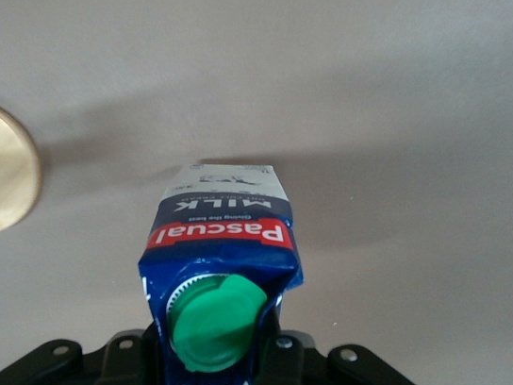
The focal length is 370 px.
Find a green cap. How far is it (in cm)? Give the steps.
Location: (214, 313)
Edges: (195, 371), (228, 277)
Span in the image = √((228 − 195)² + (371 − 277)²) = 100 px
Real span ≈ 3.2 cm
Depth = focal length × real span ÷ span in the image = 370 × 3.2 ÷ 100 = 11.8 cm
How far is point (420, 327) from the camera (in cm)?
35.9
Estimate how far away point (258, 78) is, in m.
0.31
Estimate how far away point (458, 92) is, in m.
0.30
